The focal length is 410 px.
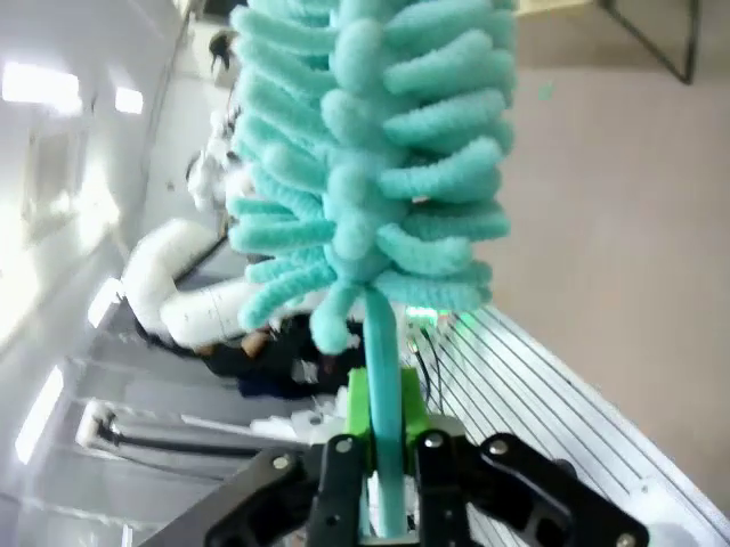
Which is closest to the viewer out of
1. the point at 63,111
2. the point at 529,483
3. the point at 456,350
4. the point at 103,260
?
the point at 529,483

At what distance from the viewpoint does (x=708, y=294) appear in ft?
0.950

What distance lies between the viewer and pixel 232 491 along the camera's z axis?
0.310 ft

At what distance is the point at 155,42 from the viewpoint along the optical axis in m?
3.847

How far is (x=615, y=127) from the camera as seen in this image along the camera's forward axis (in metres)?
0.410

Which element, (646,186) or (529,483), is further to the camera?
(646,186)

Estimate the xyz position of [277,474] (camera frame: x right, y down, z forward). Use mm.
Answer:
(-23, 52, 100)

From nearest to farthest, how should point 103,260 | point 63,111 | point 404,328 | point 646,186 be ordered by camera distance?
point 646,186 < point 404,328 < point 63,111 < point 103,260

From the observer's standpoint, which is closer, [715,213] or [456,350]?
[715,213]

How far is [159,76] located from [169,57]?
459mm

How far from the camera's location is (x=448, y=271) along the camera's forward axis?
0.104 metres

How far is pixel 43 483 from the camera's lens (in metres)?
2.251

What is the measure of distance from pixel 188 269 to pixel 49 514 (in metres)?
2.923

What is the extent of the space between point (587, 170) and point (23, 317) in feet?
10.508

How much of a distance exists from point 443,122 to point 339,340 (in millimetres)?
65

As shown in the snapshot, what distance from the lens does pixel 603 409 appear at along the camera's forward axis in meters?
0.394

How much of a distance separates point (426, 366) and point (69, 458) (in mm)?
3359

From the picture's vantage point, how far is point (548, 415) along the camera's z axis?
1.615ft

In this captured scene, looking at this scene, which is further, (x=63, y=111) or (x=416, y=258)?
(x=63, y=111)

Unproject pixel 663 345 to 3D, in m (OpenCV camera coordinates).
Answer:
(0.298, 0.063, 0.332)

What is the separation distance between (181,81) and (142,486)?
201.09 inches

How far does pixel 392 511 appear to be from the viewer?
122mm

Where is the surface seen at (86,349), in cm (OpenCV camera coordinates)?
(-294.8, 70.5, 359.9)
